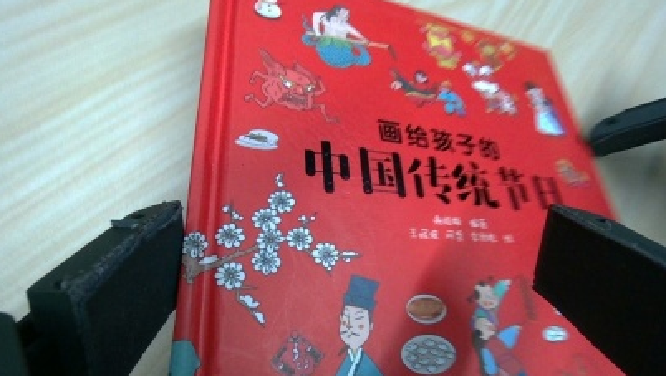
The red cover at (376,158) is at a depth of 12 cm.
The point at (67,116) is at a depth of 14 cm.
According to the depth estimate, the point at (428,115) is 15 cm from the camera.
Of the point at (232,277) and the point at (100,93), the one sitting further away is the point at (100,93).
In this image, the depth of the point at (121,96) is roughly 14 cm.
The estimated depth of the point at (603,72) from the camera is 22 cm.
